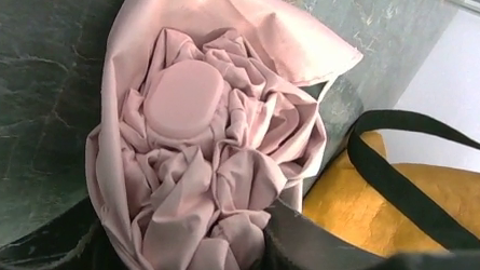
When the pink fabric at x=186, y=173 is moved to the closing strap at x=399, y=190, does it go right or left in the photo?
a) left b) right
b)
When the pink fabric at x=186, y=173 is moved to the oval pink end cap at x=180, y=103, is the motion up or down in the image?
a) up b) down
a)
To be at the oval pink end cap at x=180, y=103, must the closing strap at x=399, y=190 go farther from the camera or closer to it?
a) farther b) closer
b)
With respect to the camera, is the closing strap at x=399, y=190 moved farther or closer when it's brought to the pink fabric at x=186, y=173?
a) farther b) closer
b)
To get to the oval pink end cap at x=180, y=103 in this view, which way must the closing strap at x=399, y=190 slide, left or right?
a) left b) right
a)
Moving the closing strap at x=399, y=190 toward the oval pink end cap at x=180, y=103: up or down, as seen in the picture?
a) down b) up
b)
